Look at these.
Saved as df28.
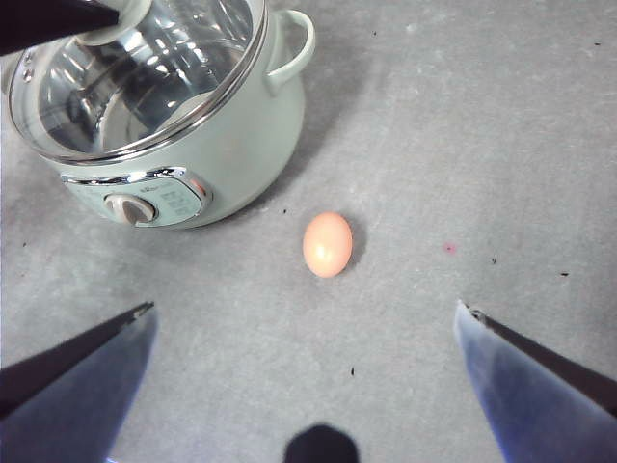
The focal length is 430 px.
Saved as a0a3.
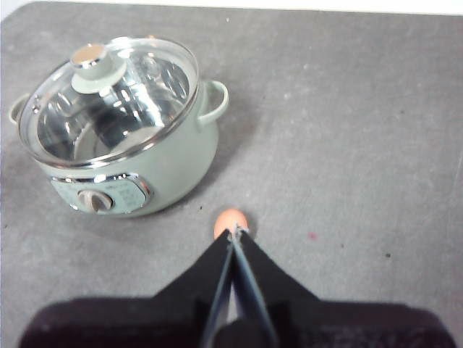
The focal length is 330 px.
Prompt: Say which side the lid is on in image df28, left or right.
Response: Left.

